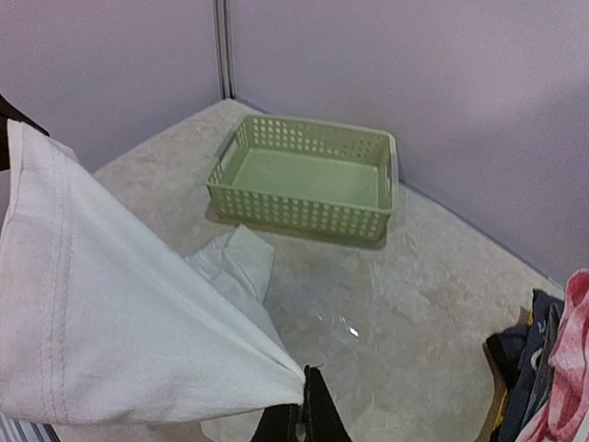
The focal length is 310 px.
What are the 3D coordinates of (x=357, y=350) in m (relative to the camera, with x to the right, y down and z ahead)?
(0.079, 0.169, 0.377)

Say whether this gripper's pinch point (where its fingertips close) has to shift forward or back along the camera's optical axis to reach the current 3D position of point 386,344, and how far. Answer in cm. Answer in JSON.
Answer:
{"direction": "forward", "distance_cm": 28.9}

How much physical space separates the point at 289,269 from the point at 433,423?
295 mm

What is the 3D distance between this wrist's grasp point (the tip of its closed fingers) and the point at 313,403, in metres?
0.024

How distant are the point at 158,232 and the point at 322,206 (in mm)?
273

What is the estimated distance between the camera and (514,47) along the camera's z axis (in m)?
0.319

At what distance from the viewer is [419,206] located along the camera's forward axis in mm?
550

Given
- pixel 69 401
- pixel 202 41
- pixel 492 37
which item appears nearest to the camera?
pixel 69 401

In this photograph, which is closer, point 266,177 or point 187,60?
point 266,177

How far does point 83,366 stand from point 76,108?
651mm

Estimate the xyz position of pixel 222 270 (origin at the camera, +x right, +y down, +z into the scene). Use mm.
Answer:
(-109, 74, 450)

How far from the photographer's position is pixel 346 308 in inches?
16.40

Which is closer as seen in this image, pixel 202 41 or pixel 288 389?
pixel 288 389

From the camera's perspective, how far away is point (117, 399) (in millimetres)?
75

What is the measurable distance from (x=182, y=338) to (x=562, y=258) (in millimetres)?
611

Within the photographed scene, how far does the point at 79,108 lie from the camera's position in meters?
0.521

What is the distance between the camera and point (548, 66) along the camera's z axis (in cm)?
29.9

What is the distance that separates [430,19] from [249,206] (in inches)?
16.11

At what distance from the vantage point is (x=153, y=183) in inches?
22.32

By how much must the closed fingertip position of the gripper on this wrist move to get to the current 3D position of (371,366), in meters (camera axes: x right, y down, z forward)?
(0.095, 0.134, 0.270)

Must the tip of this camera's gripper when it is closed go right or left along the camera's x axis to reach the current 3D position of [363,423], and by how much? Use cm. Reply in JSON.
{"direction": "right", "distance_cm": 7.9}

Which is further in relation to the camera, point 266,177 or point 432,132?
point 266,177

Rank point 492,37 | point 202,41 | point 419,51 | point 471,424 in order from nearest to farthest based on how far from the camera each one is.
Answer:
point 471,424, point 492,37, point 419,51, point 202,41

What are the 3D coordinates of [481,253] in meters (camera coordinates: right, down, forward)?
(0.325, 0.060, 0.483)

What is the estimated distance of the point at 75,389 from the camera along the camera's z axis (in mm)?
72

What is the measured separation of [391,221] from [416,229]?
0.046 m

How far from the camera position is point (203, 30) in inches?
25.78
